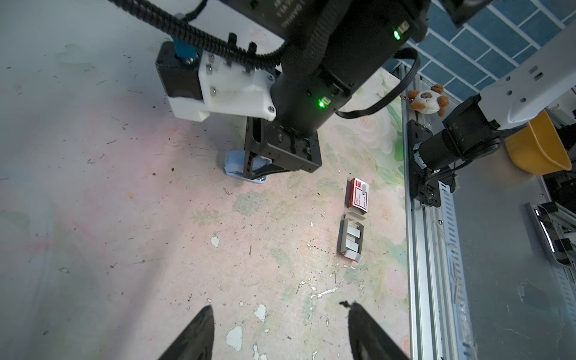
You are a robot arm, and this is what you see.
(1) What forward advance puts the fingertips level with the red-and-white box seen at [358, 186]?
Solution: 0.247m.
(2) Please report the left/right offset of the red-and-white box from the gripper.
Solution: 0.136m right.
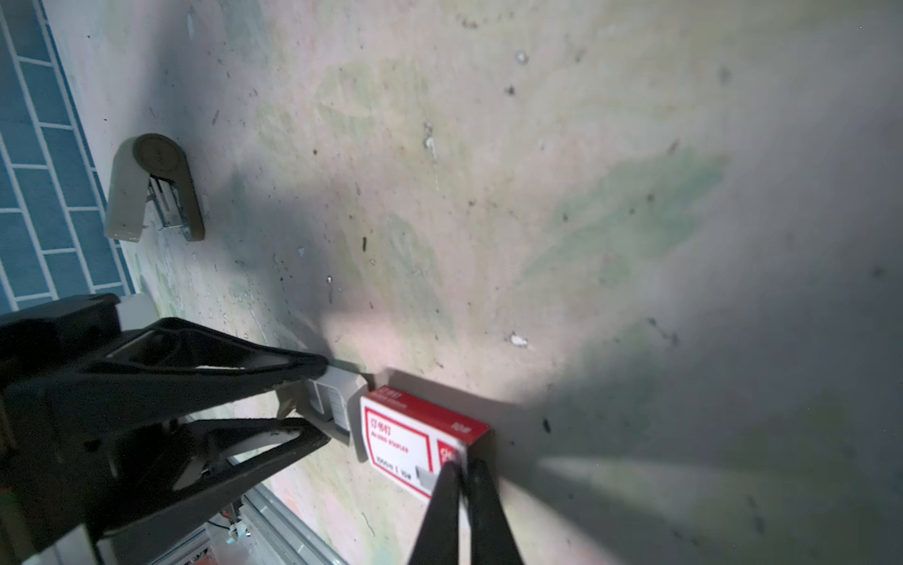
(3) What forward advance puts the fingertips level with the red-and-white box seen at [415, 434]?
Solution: 0.010m.
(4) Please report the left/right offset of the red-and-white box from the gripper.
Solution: 0.013m left.
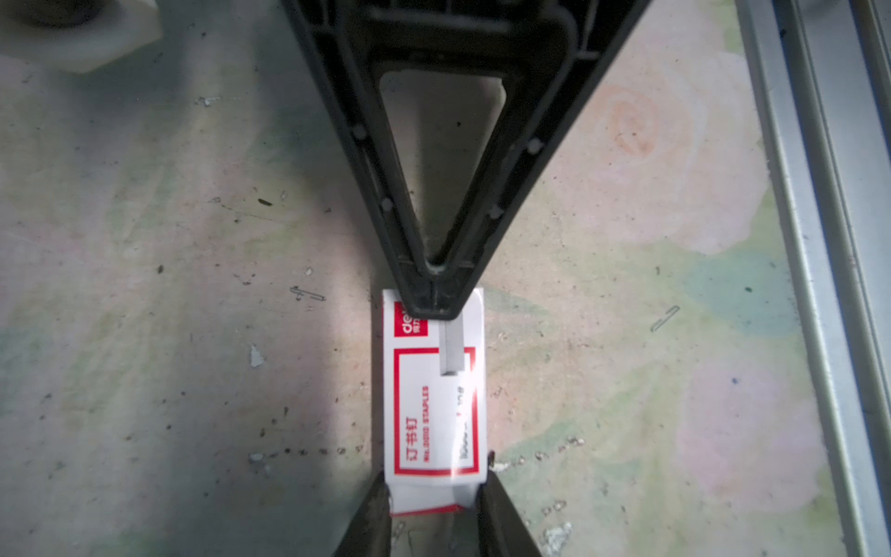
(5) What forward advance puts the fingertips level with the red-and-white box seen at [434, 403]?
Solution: 0.005m.
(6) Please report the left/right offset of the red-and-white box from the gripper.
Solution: 0.001m right.
